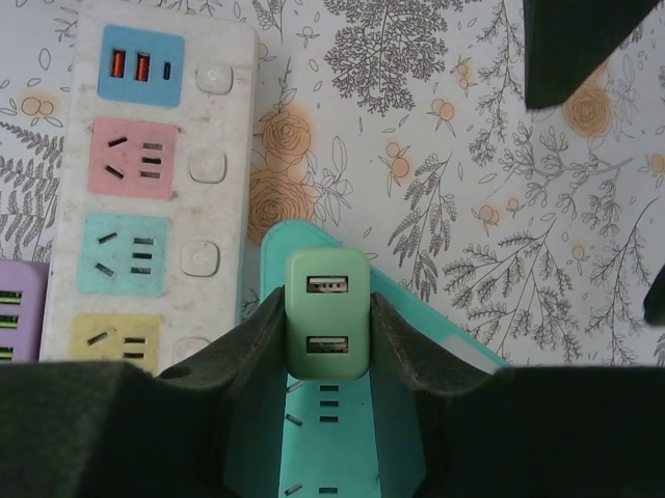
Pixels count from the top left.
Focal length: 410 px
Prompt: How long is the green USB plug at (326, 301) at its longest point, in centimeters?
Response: 4

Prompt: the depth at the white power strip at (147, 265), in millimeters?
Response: 173

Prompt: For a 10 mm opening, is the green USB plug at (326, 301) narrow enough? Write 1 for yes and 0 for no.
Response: 0

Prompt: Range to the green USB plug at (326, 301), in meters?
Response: 0.12

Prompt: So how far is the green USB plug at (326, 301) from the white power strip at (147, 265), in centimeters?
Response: 9

